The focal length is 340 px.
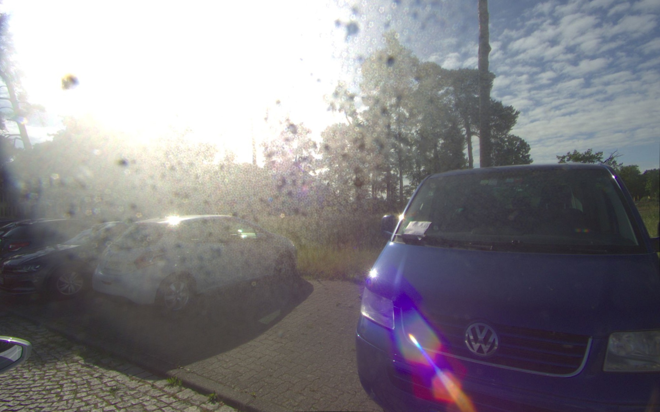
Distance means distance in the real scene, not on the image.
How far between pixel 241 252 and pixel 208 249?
2.34 ft

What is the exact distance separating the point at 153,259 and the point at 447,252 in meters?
4.23

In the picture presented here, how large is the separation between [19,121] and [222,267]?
116 feet

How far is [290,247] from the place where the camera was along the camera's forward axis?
743 cm

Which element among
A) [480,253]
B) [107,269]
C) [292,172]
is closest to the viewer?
[480,253]

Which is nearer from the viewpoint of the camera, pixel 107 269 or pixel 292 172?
pixel 107 269

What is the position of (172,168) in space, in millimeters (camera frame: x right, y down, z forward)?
(-17418, -4607, 37126)

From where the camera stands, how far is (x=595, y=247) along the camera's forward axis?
6.73 feet

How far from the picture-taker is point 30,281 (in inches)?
237

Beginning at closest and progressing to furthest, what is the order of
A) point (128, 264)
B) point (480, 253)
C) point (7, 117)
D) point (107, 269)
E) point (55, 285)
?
point (480, 253) < point (128, 264) < point (107, 269) < point (55, 285) < point (7, 117)

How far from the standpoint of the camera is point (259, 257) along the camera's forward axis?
6624mm

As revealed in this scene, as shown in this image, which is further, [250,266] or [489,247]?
[250,266]

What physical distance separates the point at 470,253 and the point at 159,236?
184 inches

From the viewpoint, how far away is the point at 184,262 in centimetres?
528

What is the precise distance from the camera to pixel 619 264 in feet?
6.24

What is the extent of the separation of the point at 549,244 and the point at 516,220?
3.26 metres

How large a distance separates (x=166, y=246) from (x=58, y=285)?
2899 millimetres

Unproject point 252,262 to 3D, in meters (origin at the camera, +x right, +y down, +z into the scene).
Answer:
(-1.49, 0.92, 6.48)

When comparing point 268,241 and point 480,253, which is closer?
point 480,253

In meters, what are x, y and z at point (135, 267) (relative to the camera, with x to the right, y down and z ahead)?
(-2.86, 0.78, 4.96)

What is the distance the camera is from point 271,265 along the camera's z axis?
691cm

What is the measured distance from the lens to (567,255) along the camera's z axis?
211cm

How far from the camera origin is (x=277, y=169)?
6450 centimetres
